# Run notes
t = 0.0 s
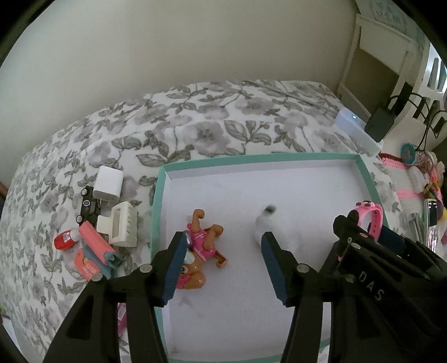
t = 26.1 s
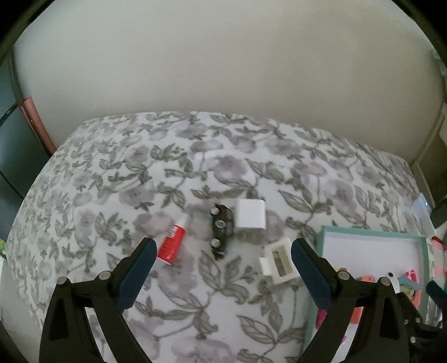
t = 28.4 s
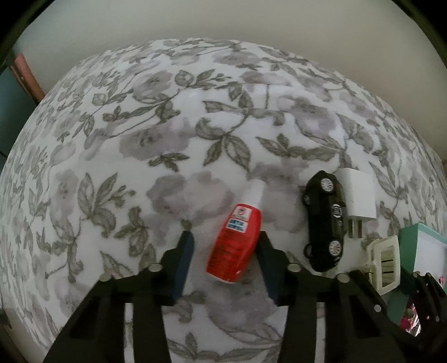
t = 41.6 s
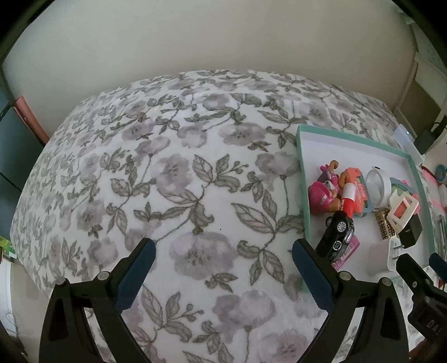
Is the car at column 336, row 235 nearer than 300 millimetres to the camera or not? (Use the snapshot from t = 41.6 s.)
yep

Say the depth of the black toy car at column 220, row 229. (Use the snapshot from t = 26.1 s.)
The camera is 204 millimetres from the black toy car at column 220, row 229.

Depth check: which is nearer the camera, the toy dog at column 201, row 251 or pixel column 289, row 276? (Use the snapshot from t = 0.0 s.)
It's pixel column 289, row 276.

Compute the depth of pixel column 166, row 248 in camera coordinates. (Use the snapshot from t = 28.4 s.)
I'd estimate 120 millimetres.

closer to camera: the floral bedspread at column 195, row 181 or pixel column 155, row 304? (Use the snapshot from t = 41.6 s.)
Going with pixel column 155, row 304.

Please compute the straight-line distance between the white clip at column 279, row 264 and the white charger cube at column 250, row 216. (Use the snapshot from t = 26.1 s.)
About 72 millimetres, straight-line.

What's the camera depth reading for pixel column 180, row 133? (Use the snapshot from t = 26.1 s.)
It's roughly 376 millimetres from the lens.

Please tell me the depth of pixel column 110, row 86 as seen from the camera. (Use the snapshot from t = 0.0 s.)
Roughly 332 millimetres from the viewpoint.

